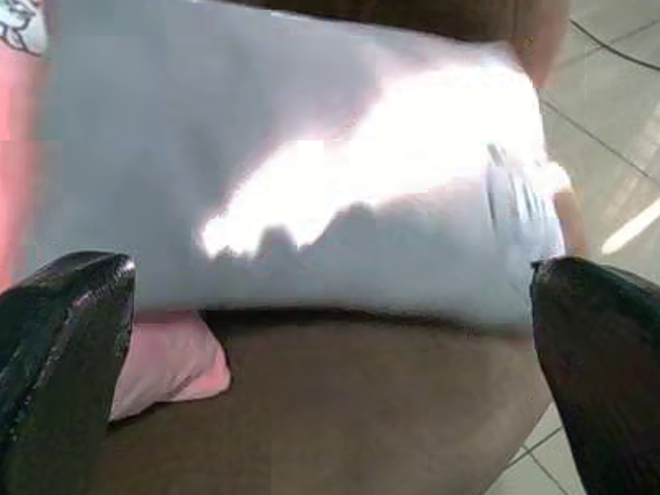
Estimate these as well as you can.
depth of pixel (x=43, y=358)
No need to be exact.
0.07 m
At what distance from the camera does pixel (x=247, y=291) appear? No need to be exact.
0.43 m
How far is it from pixel (x=43, y=358) over to pixel (x=409, y=374)? No need to be exact.
0.50 m
What's the distance to pixel (x=567, y=20) from the camera position? No need to be exact.
0.70 m
So how much further back is pixel (x=409, y=374) than pixel (x=598, y=332), then? No need to be exact.
0.46 m
